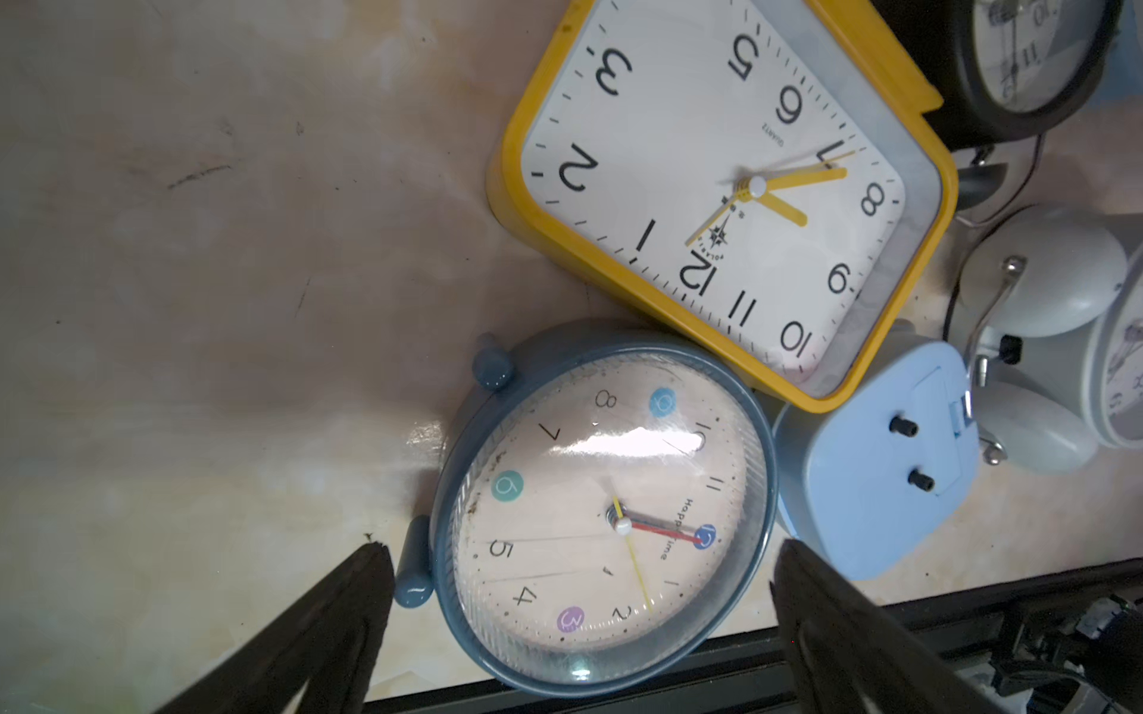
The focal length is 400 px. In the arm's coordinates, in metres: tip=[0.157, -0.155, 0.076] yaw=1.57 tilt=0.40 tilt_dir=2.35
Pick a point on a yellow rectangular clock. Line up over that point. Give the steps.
Yellow rectangular clock: pixel (720, 165)
Where the gripper would land: (544, 489)
Error right in the picture ≈ 0.058 m
Error up in the picture ≈ 0.095 m
Picture right, in the arm's axes = (cos(yaw), sin(yaw)) = (cos(1.57), sin(1.57)) = (0.001, 1.000)
Picture up, in the arm's axes = (-sin(yaw), cos(yaw)) = (-1.000, 0.001)
Move = error right * picture right + error up * picture up = 0.058 * (0.001, 1.000) + 0.095 * (-1.000, 0.001) = (-0.095, 0.058) m
New position = tip + move = (0.157, -0.155) + (-0.095, 0.058) = (0.062, -0.097) m
Length of the move = sqrt((-0.095)^2 + 0.058^2) = 0.111 m
Lined up before moving (within 0.02 m)? 0.111 >= 0.02, so no
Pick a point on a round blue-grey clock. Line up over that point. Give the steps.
Round blue-grey clock: pixel (585, 551)
Where the gripper would land: (544, 489)
Error right in the picture ≈ 0.014 m
Error up in the picture ≈ -0.025 m
Picture right, in the arm's axes = (cos(yaw), sin(yaw)) = (cos(1.57), sin(1.57)) = (0.001, 1.000)
Picture up, in the arm's axes = (-sin(yaw), cos(yaw)) = (-1.000, 0.001)
Move = error right * picture right + error up * picture up = 0.014 * (0.001, 1.000) + (-0.025) * (-1.000, 0.001) = (0.025, 0.014) m
New position = tip + move = (0.157, -0.155) + (0.025, 0.014) = (0.182, -0.141) m
Length of the move = sqrt(0.025^2 + 0.014^2) = 0.029 m
Lined up before moving (within 0.02 m)? 0.029 >= 0.02, so no
